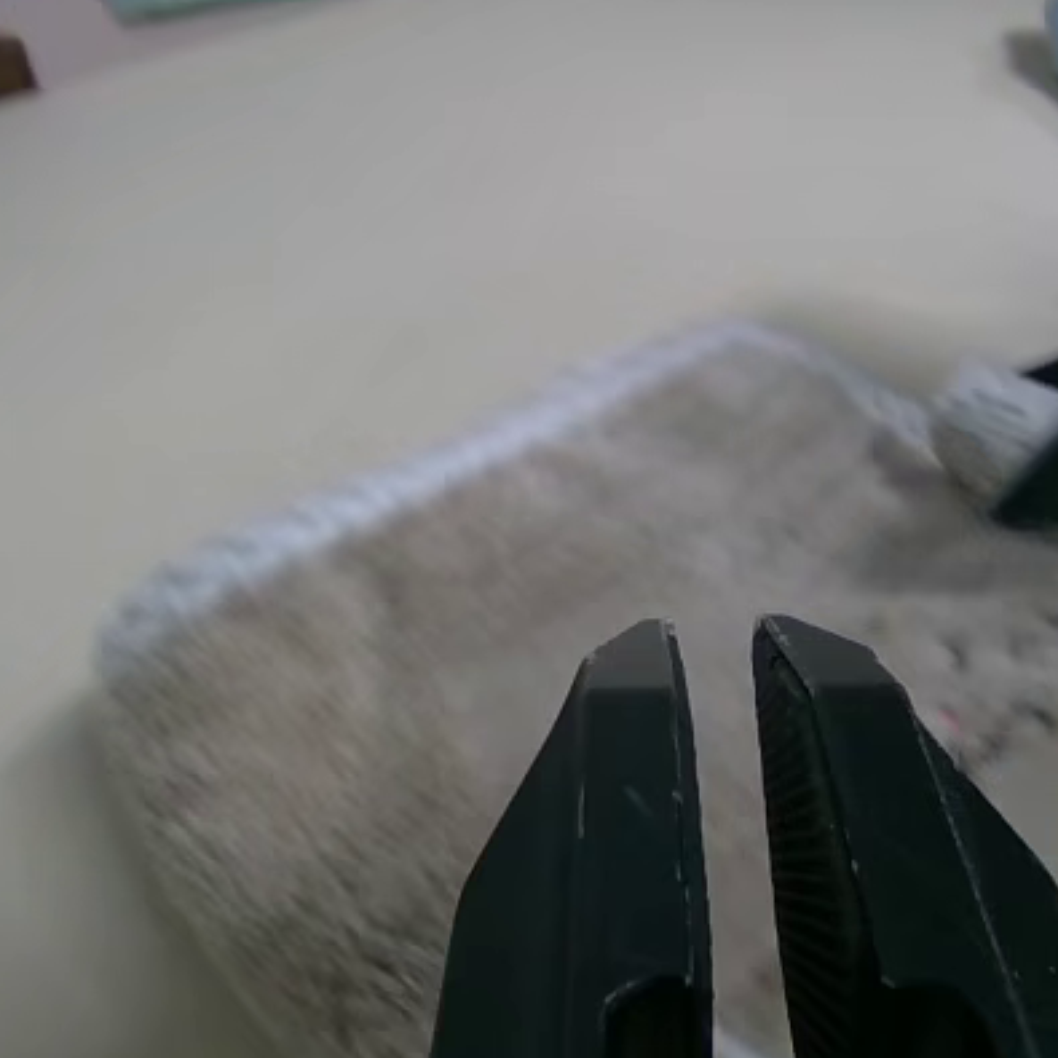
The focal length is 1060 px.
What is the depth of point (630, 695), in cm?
7.9
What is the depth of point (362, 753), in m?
0.167
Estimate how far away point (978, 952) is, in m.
0.060
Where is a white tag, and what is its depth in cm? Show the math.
Pixel: (995, 419)
Opposite edges: (946, 465), (1029, 382)
Size in pixels = √((1029 − 946)² + (465 − 382)²) = 117 px
Actual size ≈ 2.3 cm
Depth = focal length × actual size ÷ size in pixels = 1060 × 2.3 ÷ 117 = 20.8 cm
